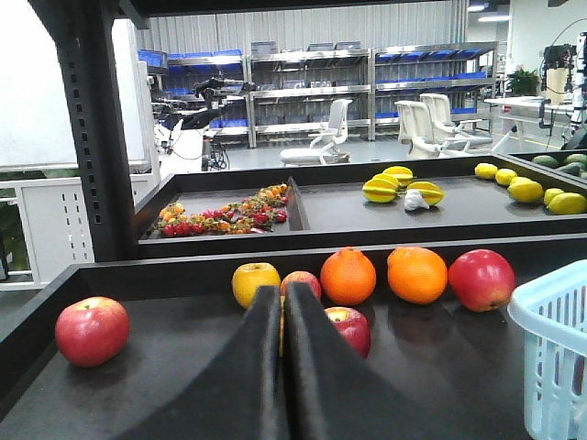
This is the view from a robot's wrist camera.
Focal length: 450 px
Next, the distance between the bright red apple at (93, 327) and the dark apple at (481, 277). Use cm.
About 55.0cm

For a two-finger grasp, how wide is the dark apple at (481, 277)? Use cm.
About 9.0cm

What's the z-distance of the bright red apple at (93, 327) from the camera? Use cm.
About 58.6cm

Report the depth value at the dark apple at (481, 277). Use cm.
About 68.3cm

